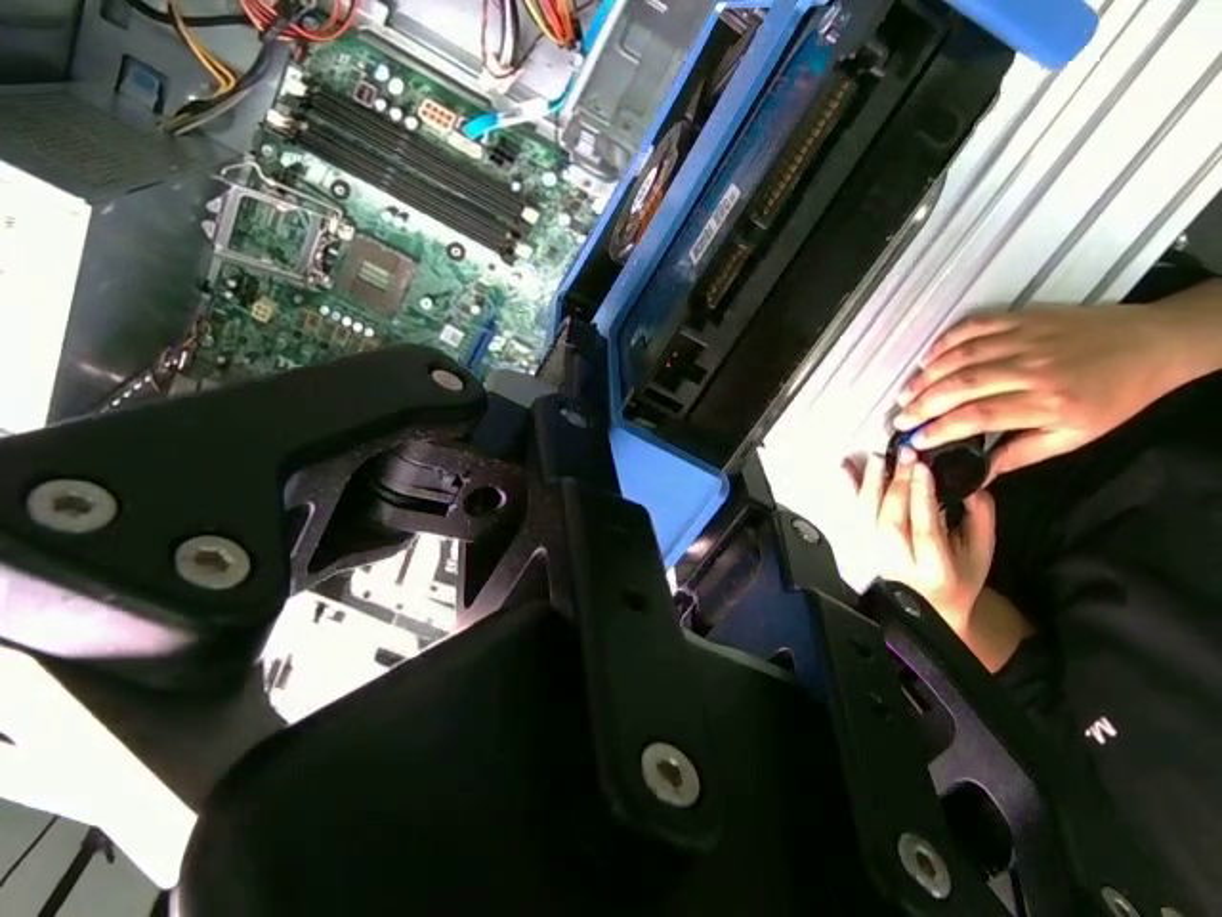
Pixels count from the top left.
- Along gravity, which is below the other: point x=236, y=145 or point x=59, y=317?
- point x=236, y=145
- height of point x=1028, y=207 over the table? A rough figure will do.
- 0.00 meters
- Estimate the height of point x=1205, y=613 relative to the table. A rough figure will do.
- 0.09 meters
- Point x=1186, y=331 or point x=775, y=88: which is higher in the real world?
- point x=775, y=88
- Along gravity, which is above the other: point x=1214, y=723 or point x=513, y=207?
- point x=1214, y=723
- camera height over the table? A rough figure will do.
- 0.48 meters
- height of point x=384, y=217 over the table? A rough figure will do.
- 0.02 meters
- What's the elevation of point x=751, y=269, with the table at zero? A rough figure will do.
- 0.35 meters
